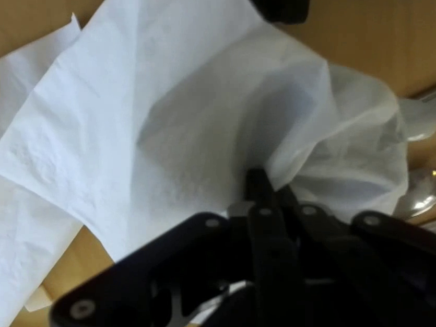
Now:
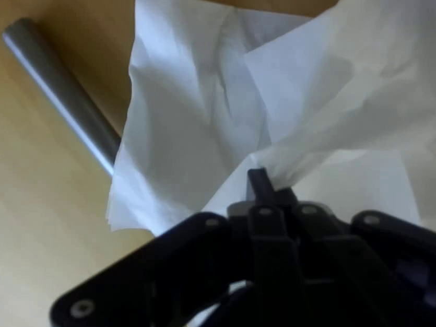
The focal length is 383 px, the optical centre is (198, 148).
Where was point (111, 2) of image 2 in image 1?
out of view
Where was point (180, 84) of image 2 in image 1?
out of view
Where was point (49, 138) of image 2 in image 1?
out of view
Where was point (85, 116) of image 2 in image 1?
out of view
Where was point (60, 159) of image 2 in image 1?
out of view
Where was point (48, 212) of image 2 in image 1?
out of view
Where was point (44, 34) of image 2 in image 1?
out of view
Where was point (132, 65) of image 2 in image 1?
out of view
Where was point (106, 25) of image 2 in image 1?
out of view
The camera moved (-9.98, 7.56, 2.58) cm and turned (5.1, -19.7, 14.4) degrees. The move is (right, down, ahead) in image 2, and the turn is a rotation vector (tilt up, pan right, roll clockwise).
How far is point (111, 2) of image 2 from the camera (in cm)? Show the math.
Match in image 1: out of view, so can't triangulate
Estimated depth ≈ 23.7 cm
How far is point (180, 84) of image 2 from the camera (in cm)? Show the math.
Match in image 1: out of view, so can't triangulate
Estimated depth ≈ 22.4 cm
